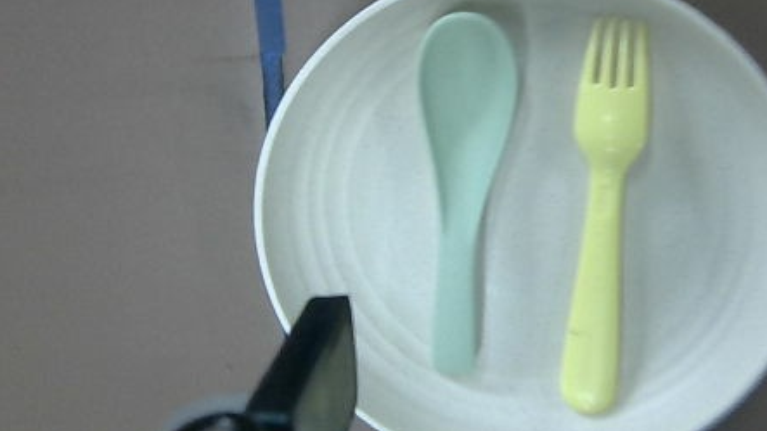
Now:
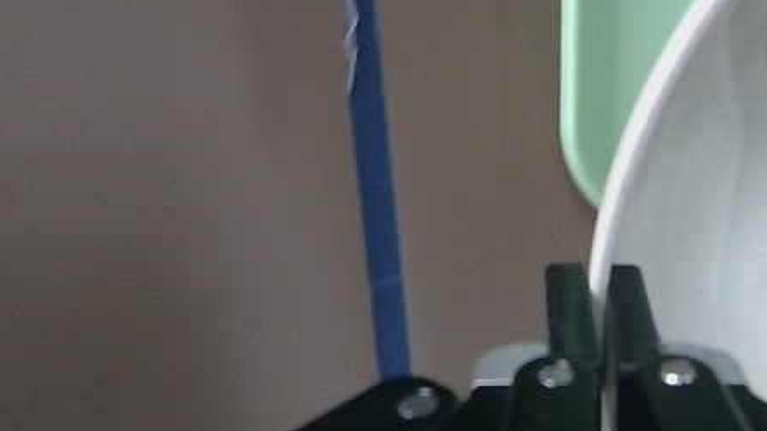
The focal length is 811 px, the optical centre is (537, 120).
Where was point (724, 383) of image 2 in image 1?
on the gripper
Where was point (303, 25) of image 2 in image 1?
out of view
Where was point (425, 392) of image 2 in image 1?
on the gripper
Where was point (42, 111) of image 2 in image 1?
out of view
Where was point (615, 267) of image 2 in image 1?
on the gripper
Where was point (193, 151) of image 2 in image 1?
out of view
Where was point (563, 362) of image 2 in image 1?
on the gripper
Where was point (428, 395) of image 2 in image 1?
on the gripper
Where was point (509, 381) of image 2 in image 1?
on the gripper
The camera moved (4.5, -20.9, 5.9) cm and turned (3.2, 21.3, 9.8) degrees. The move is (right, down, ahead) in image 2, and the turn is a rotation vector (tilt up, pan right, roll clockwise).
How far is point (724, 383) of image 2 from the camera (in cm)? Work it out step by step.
Same point in image 1: it moves with the camera, so can't triangulate
Depth by eye ≈ 11.1 cm
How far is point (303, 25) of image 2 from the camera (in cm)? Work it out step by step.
Same point in image 1: out of view, so can't triangulate
Depth by eye ≈ 20.6 cm
